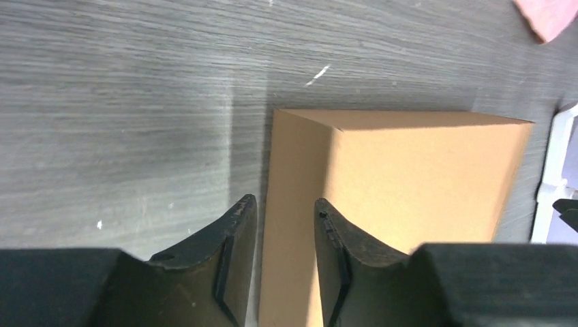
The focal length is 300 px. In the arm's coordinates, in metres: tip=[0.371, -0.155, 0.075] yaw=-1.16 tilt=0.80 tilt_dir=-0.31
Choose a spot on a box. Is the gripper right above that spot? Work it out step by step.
Box: pixel (412, 170)
Going straight down, the gripper lands at: (238, 172)
Offset right in the image ≈ 0.096 m
Offset up in the image ≈ 0.001 m
Image right, in the arm's axes = (cos(yaw), sin(yaw)) = (cos(-1.16), sin(-1.16)) = (0.399, -0.917)
Image up, in the arm's axes = (-sin(yaw), cos(yaw)) = (0.917, 0.399)
Move = offset right × image right + offset up × image up = 0.096 × (0.399, -0.917) + 0.001 × (0.917, 0.399) = (0.039, -0.088) m
Goal = tip + move = (0.371, -0.155) + (0.039, -0.088) = (0.410, -0.243) m
Distance to move = √(0.039² + (-0.088)²) = 0.096 m
Lined up (within 0.02 m)? 0.096 ≥ 0.02, so no
